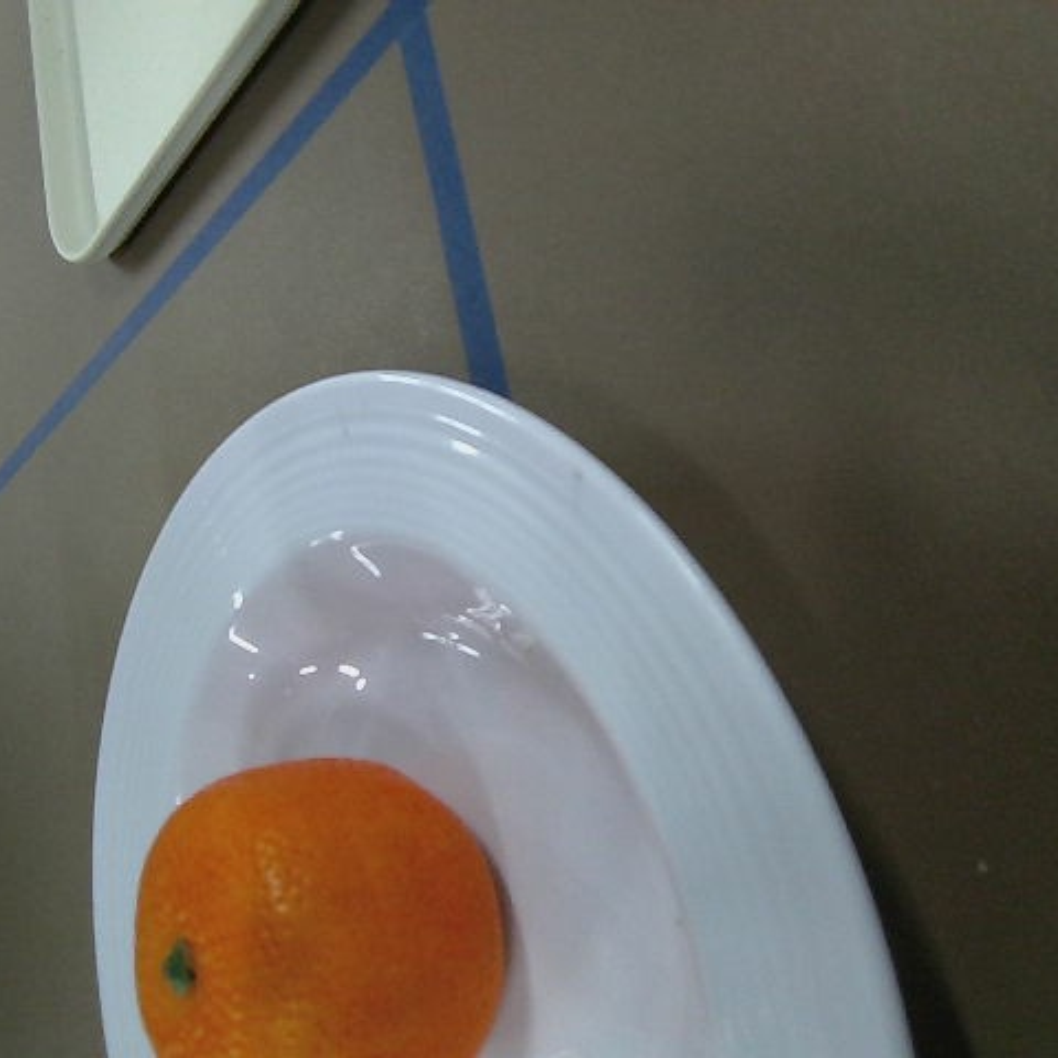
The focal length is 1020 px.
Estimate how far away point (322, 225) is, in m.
0.267
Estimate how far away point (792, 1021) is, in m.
0.126
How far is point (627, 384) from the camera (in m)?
0.186
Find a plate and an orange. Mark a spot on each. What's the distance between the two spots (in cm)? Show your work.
Plate: at (402, 578), depth ≈ 19.6 cm
Orange: at (320, 920), depth ≈ 17.6 cm
Difference in the image plane ≈ 6.0 cm
Depth difference = 19.6 - 17.6 = 2.0 cm
Total distance = sqrt(difference in the image plane^2 + depth difference^2) = sqrt(6.0^2 + 2.0^2) = 6.3 cm
